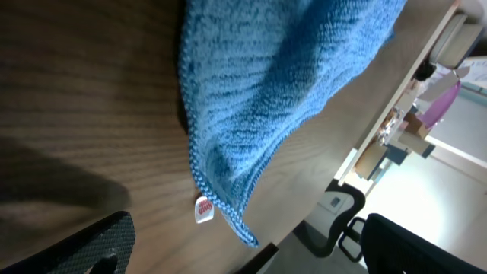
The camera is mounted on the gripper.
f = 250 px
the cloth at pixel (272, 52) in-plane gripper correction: right: 1 centimetre; up: 6 centimetres
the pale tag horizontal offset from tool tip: left: 3 centimetres
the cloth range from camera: 12 centimetres
